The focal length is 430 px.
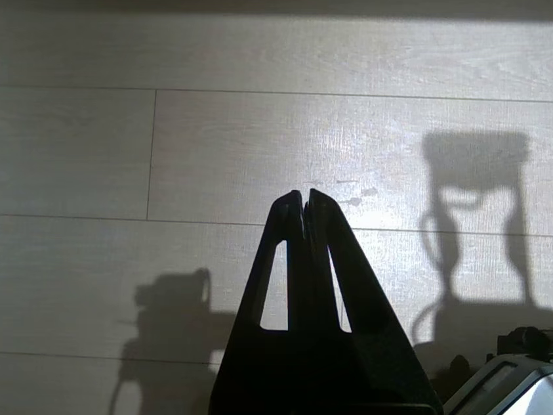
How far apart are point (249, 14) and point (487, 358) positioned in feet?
1.977

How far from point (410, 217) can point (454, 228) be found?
0.213ft

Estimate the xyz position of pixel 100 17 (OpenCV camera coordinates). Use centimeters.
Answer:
(-27.0, -29.0, 65.3)

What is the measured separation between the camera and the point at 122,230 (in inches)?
24.12

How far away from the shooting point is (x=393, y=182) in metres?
0.620

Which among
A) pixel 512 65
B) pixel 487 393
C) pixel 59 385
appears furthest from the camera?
pixel 512 65

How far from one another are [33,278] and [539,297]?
0.720 metres

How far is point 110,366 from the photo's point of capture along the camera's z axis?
586 mm

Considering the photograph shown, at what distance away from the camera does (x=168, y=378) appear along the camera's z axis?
58.4cm

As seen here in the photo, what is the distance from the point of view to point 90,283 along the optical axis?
603 mm

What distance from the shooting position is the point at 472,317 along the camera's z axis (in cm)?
59.5

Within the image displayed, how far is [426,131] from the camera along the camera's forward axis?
2.061 ft

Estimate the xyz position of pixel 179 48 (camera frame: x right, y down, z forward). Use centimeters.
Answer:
(-14.6, -23.9, 64.7)

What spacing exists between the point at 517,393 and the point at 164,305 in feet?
1.427

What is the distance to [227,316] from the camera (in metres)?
0.598

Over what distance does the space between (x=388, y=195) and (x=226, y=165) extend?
9.34 inches

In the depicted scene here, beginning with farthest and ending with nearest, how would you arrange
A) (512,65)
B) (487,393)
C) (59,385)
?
(512,65) > (59,385) > (487,393)

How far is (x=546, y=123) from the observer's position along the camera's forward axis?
62.8 centimetres

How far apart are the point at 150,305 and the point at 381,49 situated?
0.502m

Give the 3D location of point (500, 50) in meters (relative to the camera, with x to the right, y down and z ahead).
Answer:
(0.329, -0.231, 0.642)

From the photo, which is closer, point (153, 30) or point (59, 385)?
point (59, 385)

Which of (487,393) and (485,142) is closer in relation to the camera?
(487,393)
